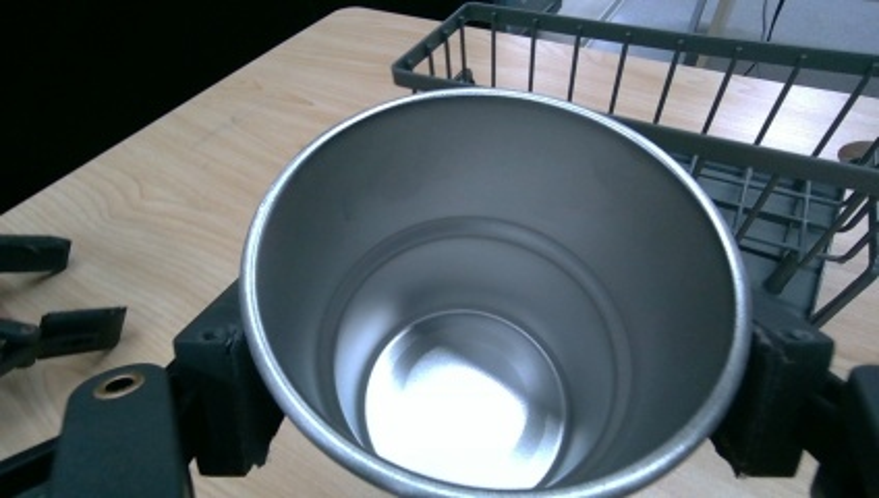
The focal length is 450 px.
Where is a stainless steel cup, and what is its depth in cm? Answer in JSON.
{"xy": [496, 283], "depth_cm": 12.2}
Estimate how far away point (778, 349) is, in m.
0.061
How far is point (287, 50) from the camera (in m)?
0.497
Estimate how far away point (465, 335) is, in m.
0.135
